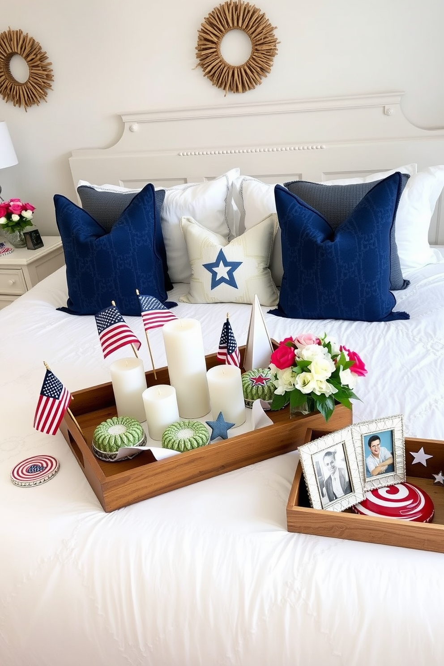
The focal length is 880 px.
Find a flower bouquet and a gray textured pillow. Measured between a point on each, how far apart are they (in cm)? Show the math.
Flower bouquet: pixel (314, 374), depth ≈ 194.4 cm
Gray textured pillow: pixel (343, 207), depth ≈ 271.3 cm
Gap across the image ≈ 50.8 cm
Depth gap = 271.3 − 194.4 = 76.9 cm
Total distance = √(gap across the image² + depth gap²) = √(50.8² + 76.9²) = 92.2 cm
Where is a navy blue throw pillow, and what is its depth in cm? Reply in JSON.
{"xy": [338, 258], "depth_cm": 259.0}
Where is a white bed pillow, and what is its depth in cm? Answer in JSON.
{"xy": [265, 205], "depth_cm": 296.0}
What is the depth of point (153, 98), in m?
3.51
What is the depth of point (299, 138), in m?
3.36
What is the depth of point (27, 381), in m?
2.44
